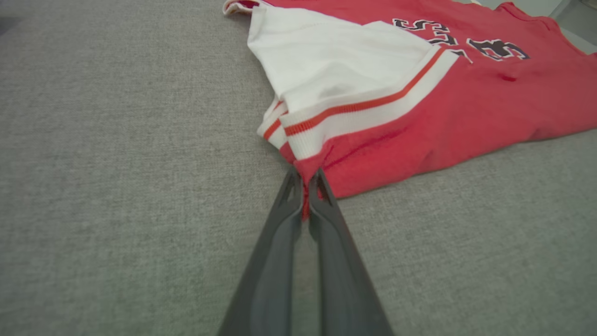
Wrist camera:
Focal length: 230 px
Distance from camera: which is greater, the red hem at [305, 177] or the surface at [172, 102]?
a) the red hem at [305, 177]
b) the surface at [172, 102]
b)

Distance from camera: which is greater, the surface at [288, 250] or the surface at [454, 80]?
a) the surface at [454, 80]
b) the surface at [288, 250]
a)

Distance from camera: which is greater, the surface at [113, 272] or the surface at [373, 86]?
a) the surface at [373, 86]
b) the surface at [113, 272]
a)

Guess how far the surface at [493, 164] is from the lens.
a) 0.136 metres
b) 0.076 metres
a)

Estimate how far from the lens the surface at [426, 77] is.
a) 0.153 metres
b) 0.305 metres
a)

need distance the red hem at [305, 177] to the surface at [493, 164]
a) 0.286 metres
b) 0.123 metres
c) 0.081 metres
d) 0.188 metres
b)

